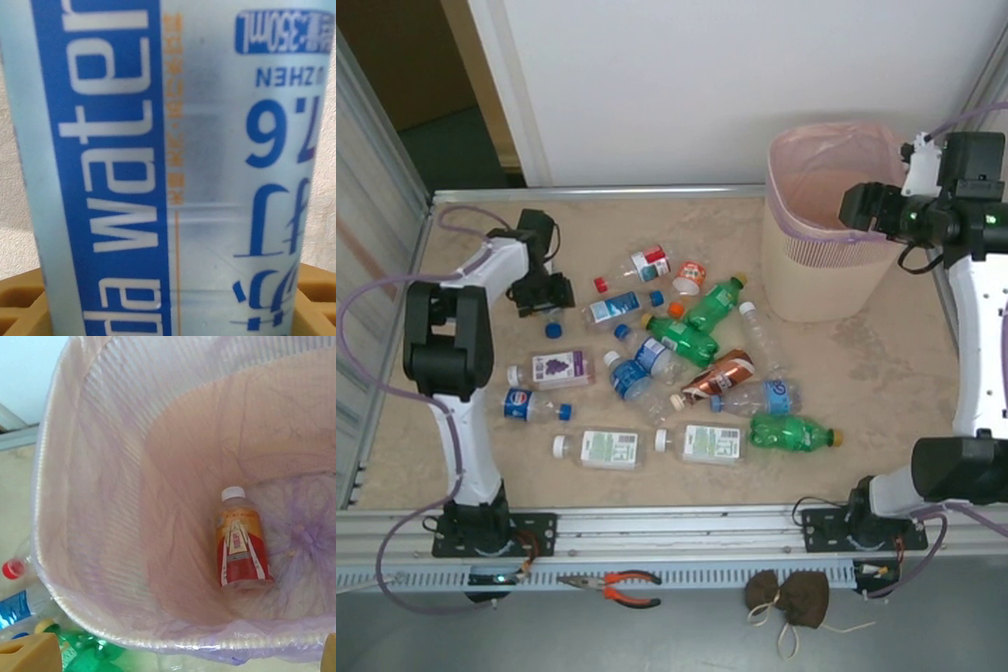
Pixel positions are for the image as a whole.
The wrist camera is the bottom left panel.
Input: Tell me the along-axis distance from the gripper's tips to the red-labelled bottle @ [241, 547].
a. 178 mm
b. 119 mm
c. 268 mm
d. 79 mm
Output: c
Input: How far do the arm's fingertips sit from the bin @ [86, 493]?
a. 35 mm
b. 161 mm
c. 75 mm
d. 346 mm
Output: b
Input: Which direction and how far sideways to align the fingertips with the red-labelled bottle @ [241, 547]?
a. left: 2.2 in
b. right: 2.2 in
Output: b
